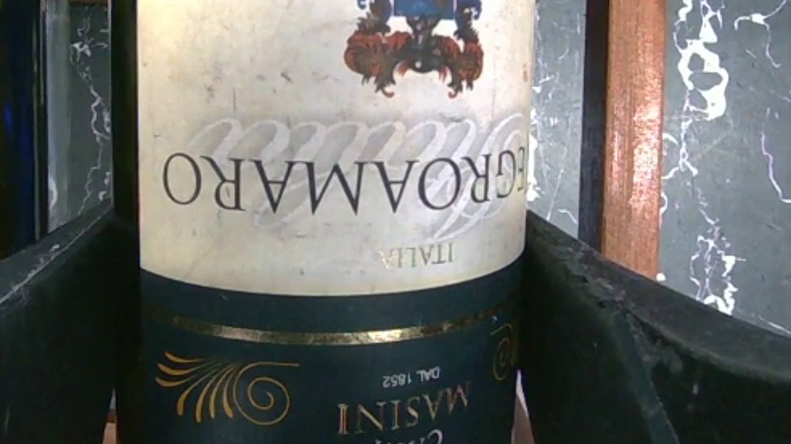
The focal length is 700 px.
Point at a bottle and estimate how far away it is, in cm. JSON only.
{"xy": [336, 105], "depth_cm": 9.2}
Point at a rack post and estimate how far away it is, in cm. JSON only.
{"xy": [634, 57], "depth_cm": 14.5}
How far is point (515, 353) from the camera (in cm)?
11.9
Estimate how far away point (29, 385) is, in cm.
8.9
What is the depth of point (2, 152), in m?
0.135
